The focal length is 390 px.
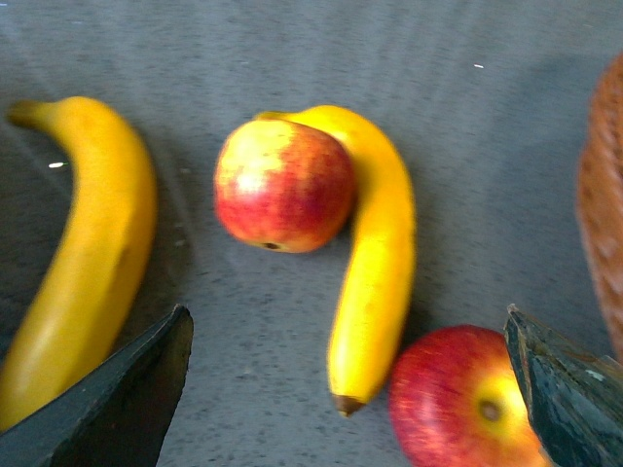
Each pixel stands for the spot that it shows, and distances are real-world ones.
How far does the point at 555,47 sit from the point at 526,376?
1.248 feet

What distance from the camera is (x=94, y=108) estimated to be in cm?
22.5

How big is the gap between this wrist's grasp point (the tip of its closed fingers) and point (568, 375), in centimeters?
5.0

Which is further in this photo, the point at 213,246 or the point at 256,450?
the point at 213,246

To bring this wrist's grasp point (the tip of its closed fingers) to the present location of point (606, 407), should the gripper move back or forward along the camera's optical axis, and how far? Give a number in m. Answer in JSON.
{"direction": "back", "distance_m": 0.033}

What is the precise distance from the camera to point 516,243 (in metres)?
0.267

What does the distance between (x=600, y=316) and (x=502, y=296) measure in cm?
6.8

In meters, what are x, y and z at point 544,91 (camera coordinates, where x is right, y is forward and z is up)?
(0.200, 0.330, 0.126)

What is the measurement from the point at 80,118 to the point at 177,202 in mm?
71

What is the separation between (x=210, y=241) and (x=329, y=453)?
136mm

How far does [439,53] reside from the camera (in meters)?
0.332

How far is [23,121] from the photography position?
0.239m

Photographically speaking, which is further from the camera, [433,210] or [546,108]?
[546,108]

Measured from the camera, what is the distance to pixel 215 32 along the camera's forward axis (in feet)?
1.010

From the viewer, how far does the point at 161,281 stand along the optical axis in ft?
0.739

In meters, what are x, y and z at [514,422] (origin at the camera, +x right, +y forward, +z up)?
(0.084, 0.159, -0.076)

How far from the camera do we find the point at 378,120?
29.4 centimetres

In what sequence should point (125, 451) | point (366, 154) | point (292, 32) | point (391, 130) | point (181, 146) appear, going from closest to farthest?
point (125, 451) → point (366, 154) → point (181, 146) → point (391, 130) → point (292, 32)

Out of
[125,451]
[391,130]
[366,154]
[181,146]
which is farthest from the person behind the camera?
[391,130]

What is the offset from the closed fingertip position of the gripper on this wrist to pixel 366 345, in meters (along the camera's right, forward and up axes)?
(0.019, 0.091, -0.032)

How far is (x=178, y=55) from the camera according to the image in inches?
11.57

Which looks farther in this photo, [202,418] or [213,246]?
[213,246]

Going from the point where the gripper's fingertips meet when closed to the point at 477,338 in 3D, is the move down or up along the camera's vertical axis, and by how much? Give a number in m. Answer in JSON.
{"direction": "down", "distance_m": 0.023}

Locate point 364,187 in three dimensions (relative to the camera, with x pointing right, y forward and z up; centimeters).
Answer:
(3.1, 22.3, 3.0)

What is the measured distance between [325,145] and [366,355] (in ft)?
0.345

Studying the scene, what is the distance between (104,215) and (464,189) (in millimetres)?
232

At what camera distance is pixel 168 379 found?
86mm
